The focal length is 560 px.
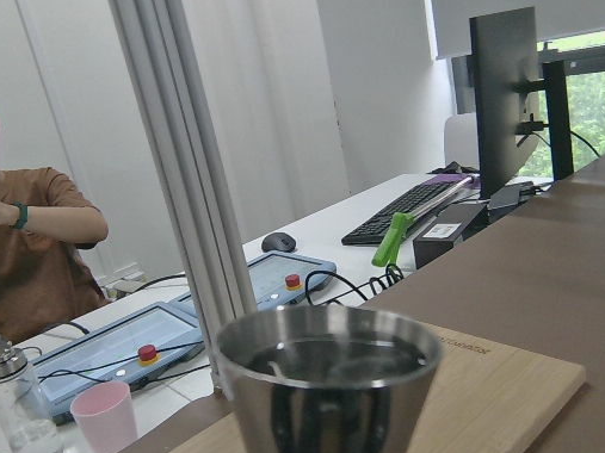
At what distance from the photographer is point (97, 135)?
2.41 m

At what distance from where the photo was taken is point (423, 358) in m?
0.12

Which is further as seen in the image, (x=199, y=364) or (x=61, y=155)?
(x=61, y=155)

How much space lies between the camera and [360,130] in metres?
2.58

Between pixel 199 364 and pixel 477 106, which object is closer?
pixel 199 364

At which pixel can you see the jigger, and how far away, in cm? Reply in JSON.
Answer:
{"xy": [326, 416], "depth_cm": 9.4}

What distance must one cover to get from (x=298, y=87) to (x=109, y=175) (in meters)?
0.95

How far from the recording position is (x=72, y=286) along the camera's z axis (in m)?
1.48

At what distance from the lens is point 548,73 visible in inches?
45.17

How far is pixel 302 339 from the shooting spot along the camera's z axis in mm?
132

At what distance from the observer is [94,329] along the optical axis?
3.582 ft

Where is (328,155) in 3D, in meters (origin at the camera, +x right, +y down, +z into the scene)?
(0.120, -0.328, 2.583)

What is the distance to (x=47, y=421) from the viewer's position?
0.71 metres

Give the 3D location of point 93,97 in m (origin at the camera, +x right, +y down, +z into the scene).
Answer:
(-0.907, -0.563, 2.386)

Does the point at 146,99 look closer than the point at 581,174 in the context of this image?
Yes

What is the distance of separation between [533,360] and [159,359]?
56.2 centimetres

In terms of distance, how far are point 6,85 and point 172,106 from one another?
1.98 m

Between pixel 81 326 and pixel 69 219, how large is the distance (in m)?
0.30
